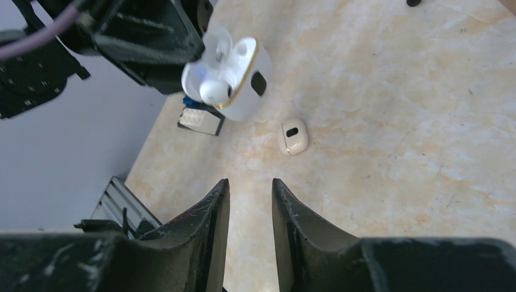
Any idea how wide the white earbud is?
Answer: Around 19 mm.
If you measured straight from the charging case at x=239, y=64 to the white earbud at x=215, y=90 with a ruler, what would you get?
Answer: Around 30 mm.
